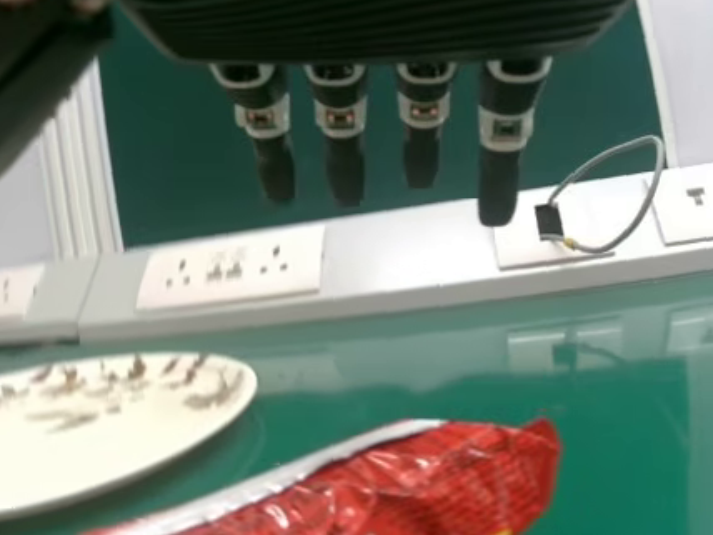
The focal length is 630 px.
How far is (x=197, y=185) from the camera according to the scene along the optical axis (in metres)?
0.614

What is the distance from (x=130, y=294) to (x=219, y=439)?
30.1cm

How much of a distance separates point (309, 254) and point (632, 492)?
1.262 ft

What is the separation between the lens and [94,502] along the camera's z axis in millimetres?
259

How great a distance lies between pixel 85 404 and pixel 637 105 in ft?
1.593

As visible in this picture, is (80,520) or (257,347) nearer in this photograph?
(80,520)

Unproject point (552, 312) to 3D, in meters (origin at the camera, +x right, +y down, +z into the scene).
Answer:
(0.135, 0.032, 0.420)

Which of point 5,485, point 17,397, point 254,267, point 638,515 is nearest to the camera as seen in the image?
point 638,515

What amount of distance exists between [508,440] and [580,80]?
1.357 ft

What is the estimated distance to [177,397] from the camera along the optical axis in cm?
37.4

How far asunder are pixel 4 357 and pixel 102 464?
12.64 inches

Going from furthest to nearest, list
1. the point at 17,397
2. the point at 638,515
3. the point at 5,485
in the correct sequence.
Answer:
1. the point at 17,397
2. the point at 5,485
3. the point at 638,515

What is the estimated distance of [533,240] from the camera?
494 millimetres

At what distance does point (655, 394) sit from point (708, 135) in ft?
1.043

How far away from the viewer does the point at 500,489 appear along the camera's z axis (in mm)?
168

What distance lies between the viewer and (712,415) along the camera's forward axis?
0.242 m

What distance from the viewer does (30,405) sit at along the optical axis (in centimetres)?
39.0

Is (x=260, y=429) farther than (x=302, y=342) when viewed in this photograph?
No

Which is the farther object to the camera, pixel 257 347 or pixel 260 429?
pixel 257 347

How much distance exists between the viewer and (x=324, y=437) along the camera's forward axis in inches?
11.73

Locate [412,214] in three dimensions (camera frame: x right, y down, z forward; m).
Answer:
(0.050, -0.047, 0.554)

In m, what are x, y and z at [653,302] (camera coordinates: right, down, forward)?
(0.200, 0.026, 0.397)

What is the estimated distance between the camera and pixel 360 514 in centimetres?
14.8
